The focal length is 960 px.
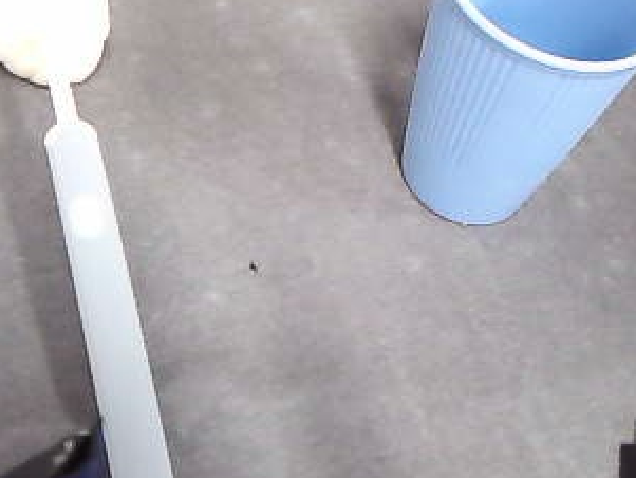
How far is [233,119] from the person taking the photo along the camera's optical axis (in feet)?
1.306

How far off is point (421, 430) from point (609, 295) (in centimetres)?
10.5

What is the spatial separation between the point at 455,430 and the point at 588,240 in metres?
0.111

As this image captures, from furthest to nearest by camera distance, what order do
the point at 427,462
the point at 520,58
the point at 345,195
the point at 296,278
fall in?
the point at 345,195, the point at 296,278, the point at 427,462, the point at 520,58

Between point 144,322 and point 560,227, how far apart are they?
0.176m

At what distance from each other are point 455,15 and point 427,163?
0.071 metres

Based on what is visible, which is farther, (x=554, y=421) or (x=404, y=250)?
(x=404, y=250)

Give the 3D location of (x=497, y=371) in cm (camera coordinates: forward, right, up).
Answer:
(35.2, 6.7, -4.9)

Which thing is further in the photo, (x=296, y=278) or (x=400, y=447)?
(x=296, y=278)

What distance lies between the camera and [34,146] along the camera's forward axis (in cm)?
37.2

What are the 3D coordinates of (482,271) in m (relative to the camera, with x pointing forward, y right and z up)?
(0.377, 0.065, -0.013)

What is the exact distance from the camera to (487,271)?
377 mm

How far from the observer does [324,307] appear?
354 millimetres

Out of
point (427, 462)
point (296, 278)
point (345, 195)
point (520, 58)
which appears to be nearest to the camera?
point (520, 58)

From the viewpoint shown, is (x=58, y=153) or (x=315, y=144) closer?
(x=58, y=153)

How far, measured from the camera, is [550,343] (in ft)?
1.191

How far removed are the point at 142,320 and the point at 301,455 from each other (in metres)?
0.073

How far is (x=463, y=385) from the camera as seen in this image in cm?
34.6

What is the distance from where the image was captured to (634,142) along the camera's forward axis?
0.433 meters

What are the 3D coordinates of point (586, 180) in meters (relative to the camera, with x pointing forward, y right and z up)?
(0.414, 0.117, 0.025)

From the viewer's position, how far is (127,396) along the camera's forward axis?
31.4 cm

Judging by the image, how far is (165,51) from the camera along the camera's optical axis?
0.413 meters

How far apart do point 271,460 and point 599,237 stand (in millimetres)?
172
